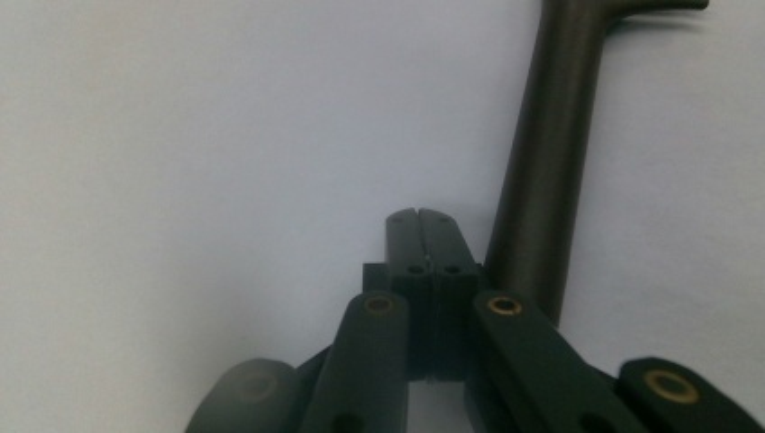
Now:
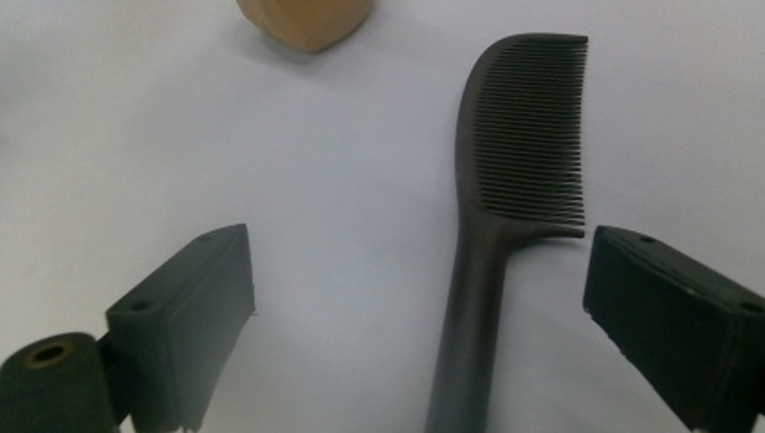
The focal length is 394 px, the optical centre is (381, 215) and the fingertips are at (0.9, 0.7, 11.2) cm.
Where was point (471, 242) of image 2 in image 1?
[563, 15]
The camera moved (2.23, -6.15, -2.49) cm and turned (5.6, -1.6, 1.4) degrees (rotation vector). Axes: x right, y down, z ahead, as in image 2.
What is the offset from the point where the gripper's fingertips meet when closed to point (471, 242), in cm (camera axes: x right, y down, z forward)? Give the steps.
In image 1: (563, 15)
Lens distortion: small
Without the rotation = (563, 15) rotated by (-5.6, 1.6, -1.4) degrees = (564, 55)
Shift in y = 55 - 242 = -187 px
Pixels from centre = 55 - 215 = -160 px
Depth = (focal length · move down - pixels from centre · move ahead) / shift = (394 · (-6.15) - (-160) · (-2.49)) / (-187) = (-2423.1 - 398.4) / (-187) = -2821.5 / (-187) = 15.1 cm
Right of the camera = (x - centre x) · depth / focal length = (471 - 381) · 15.1 / 394 = 3.4 cm
Down from the camera = (y - centre y) · depth / focal length = (242 - 215) · 15.1 / 394 = 1.0 cm
Offset = (right, down, depth) - fingertips = (3.4, 1.0, 15.1) - (0.9, 0.7, 11.2) = (2.5, 0.3, 3.9) cm
If I closed now, would that point be between the fingertips? no
